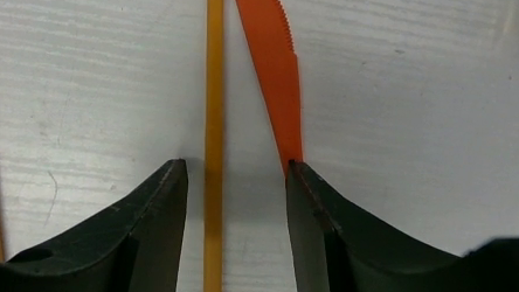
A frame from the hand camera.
Seen in this image, does the gripper lie right or left of the orange serrated knife located at column 268, row 50?
Left.
If the camera-carrying gripper advances 47 mm, do the fingertips travel past the point even with the yellow-orange stick located at column 213, row 62? Write 1 for yes and 0 for no.
1
